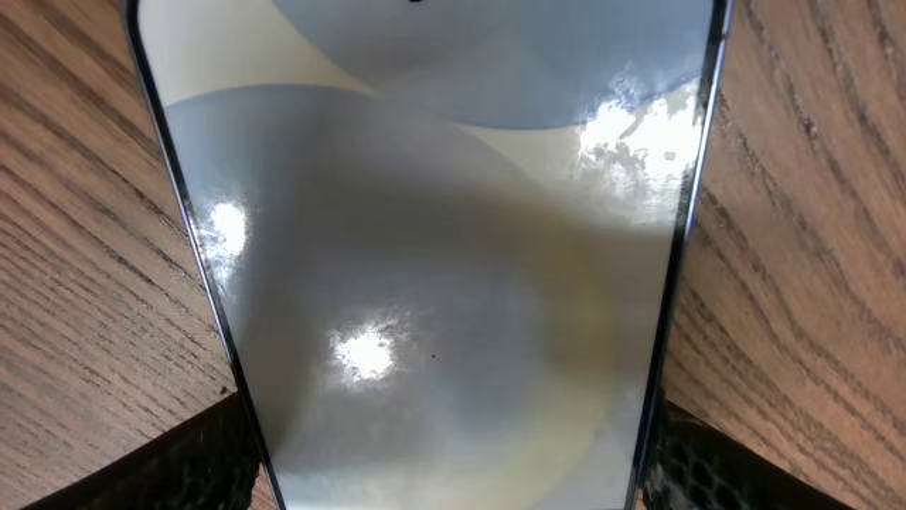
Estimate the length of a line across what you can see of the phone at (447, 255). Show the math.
True size ≈ 8.3 cm
Edges: (197, 255), (680, 255)
Apparent size = 680 − 197 = 483 px
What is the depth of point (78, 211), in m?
0.08
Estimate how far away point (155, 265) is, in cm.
8.2
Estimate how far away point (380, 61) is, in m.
0.06
